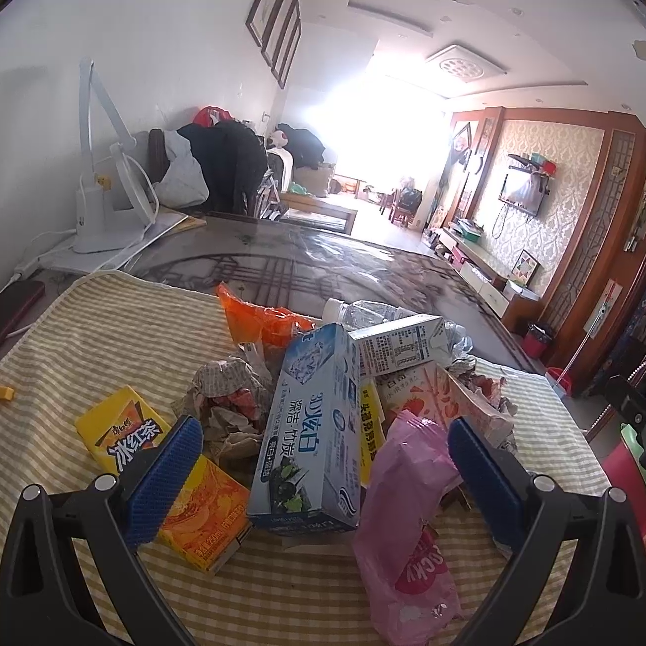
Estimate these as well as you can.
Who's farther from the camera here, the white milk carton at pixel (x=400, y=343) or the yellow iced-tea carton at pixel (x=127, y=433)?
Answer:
The white milk carton is farther.
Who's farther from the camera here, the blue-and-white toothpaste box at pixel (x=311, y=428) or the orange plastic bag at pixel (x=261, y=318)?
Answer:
The orange plastic bag is farther.
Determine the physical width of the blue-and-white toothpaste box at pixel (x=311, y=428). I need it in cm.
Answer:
Looks like 5.1 centimetres.
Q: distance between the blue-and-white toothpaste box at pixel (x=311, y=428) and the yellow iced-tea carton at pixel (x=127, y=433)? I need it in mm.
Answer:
107 millimetres
